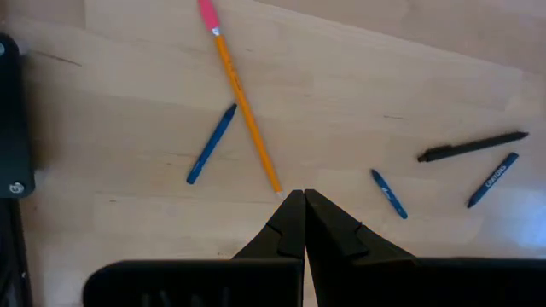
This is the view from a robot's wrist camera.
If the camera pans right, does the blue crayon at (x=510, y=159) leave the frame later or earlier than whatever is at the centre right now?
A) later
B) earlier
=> A
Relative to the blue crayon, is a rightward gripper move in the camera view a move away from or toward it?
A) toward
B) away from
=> A
